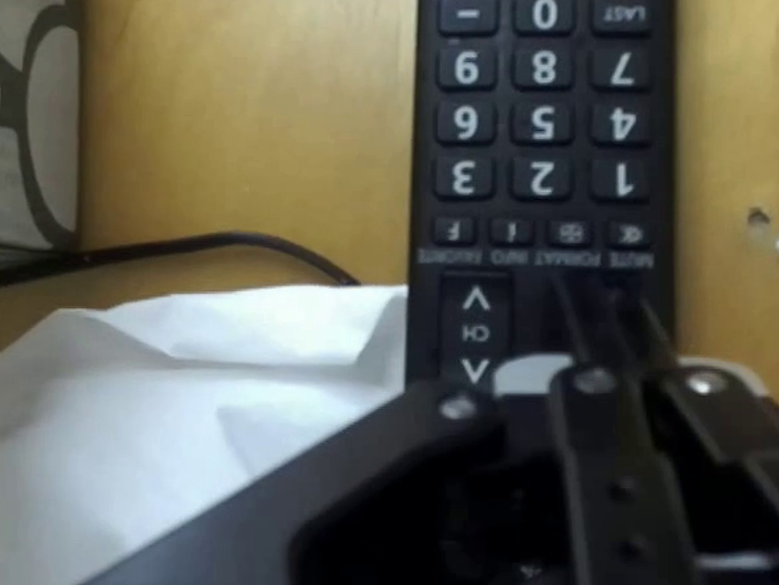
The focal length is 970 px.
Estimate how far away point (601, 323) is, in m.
0.147
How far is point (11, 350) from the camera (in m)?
0.208
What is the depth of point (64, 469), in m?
0.192
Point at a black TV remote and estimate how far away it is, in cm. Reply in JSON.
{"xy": [541, 196], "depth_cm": 18.3}
